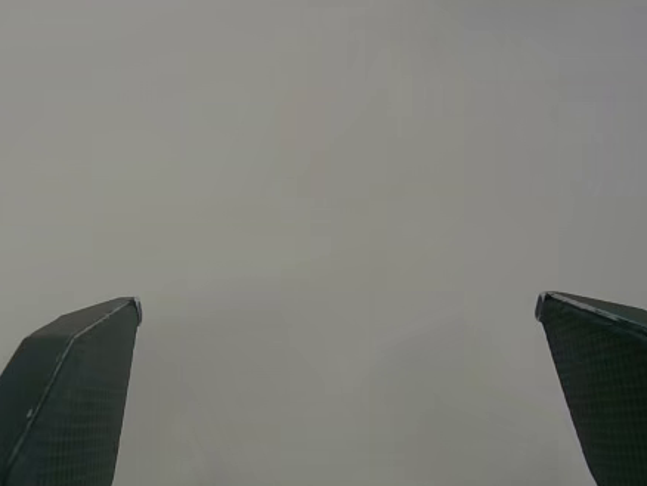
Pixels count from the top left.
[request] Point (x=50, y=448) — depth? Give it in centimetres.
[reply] 6.0
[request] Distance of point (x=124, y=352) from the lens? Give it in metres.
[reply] 0.088
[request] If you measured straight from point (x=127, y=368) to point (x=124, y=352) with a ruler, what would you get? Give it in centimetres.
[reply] 0.3
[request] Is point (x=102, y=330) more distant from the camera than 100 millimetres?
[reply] Nope.
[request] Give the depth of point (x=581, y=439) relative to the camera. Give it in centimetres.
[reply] 9.2
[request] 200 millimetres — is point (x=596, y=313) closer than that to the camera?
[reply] Yep.
